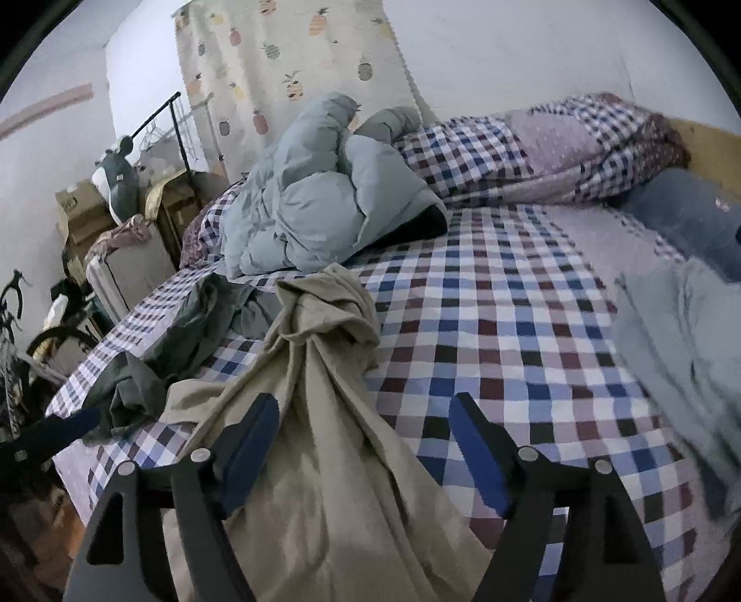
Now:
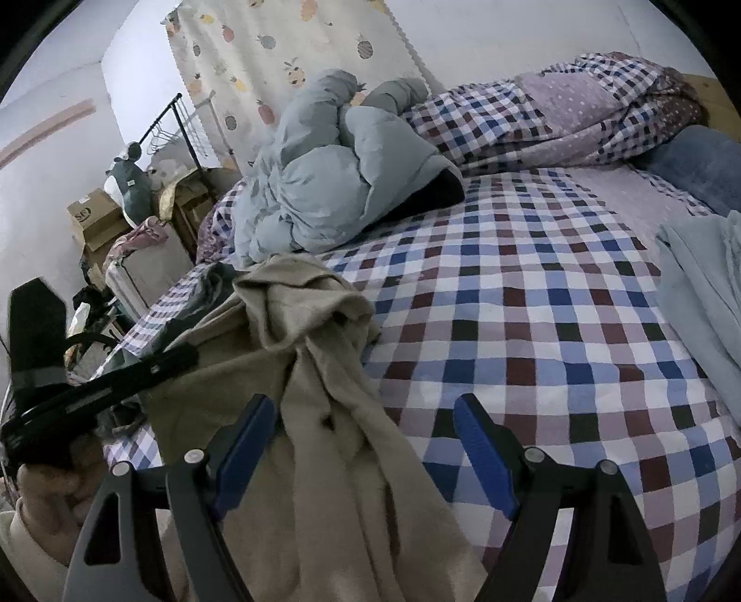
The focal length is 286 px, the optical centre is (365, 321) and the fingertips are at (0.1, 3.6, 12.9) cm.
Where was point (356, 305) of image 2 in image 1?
[364, 331]
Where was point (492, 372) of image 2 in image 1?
[469, 388]
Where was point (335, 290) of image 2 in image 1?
[351, 312]
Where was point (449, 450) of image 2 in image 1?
[437, 448]
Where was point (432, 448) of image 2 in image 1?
[423, 445]
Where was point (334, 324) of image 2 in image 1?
[345, 342]
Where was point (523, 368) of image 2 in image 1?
[493, 386]
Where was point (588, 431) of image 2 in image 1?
[545, 435]
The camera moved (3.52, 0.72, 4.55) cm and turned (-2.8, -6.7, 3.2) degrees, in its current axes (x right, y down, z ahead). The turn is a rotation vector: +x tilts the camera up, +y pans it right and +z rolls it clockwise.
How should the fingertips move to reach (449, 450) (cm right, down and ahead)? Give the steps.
Same point in image 1: (437, 448)
Lens distortion: large, but it mostly cancels out here
With the camera's turn undone = (437, 448) rotated by (2.8, 6.7, -3.2) degrees = (479, 431)
Shift in x = 479 - 449 = 30 px
Pixels from centre = 479 - 365 = 114 px
Depth = (focal length * move right - pixels from centre * move ahead) / shift = (286 * 3.52 - 114 * 4.55) / 30 = (1006.72 - 518.7) / 30 = 488.02 / 30 = 16.3 cm
Right of the camera ≈ 5.4 cm
Down from the camera ≈ 8.2 cm
Offset = (right, down, depth) - fingertips = (5.4, 8.2, 16.3) - (0.1, 3.6, 12.9) = (5.3, 4.6, 3.4) cm
Would closing now pinch that exact spot? no
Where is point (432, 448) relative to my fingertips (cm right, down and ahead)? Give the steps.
Same point in image 1: (423, 445)
Lens distortion: small
With the camera's turn undone = (423, 445) rotated by (2.8, 6.7, -3.2) degrees = (464, 428)
Shift in x = 464 - 432 = 32 px
Pixels from centre = 464 - 365 = 99 px
Depth = (focal length * move right - pixels from centre * move ahead) / shift = (286 * 3.52 - 99 * 4.55) / 32 = (1006.72 - 450.45) / 32 = 556.27 / 32 = 17.4 cm
Right of the camera ≈ 4.6 cm
Down from the camera ≈ 8.5 cm
Offset = (right, down, depth) - fingertips = (4.6, 8.5, 17.4) - (0.1, 3.6, 12.9) = (4.5, 4.9, 4.5) cm
Would closing now pinch that exact spot? no
